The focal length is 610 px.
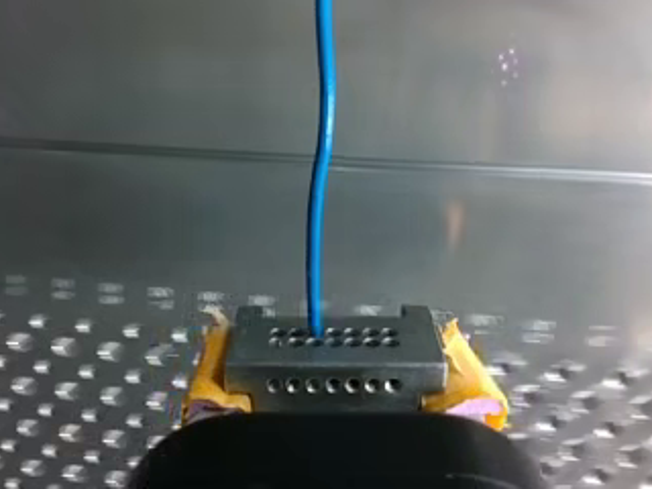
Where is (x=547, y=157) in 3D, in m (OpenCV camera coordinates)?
(0.071, -0.028, 0.198)

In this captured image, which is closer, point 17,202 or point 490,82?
point 490,82

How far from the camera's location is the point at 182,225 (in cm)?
22.5

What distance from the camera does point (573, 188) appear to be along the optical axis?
0.652 feet

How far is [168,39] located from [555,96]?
0.127 m

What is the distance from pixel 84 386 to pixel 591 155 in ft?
0.686

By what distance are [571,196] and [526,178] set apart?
0.050ft

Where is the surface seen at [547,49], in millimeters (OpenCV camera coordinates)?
(67, -59, 189)

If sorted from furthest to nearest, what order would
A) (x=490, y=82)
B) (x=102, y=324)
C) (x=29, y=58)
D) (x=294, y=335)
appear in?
(x=102, y=324) → (x=29, y=58) → (x=490, y=82) → (x=294, y=335)

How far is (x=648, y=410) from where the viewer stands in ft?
0.703

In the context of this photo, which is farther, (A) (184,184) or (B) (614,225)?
(A) (184,184)

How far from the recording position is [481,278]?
212 millimetres

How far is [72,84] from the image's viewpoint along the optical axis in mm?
217

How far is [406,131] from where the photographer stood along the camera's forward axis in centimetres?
20.3

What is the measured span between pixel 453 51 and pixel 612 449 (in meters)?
0.150

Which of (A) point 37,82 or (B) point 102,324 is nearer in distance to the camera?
(A) point 37,82

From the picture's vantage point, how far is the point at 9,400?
25.8 cm

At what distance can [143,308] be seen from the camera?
0.775 ft

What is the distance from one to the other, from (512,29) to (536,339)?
0.337 feet

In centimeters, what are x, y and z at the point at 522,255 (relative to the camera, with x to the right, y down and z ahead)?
(6.6, 0.4, 20.7)

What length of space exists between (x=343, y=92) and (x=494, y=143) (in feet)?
0.169

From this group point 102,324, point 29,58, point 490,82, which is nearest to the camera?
point 490,82

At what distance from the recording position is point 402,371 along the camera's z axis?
0.358 feet
